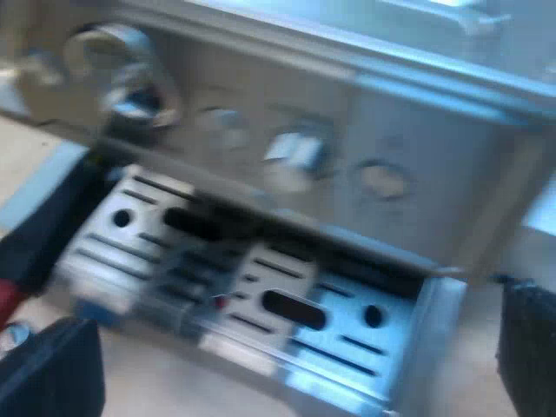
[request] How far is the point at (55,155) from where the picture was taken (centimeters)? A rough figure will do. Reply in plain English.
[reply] The distance between the lens and the point at (55,155) is 50 cm.
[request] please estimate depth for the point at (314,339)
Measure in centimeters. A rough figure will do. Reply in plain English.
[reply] The point at (314,339) appears at a camera distance of 38 cm.
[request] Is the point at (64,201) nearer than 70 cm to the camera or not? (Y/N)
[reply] Y.
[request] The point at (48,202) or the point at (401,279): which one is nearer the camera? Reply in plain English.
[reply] Comparing how far the point at (48,202) and the point at (401,279) are from the camera, the nearer is the point at (48,202).
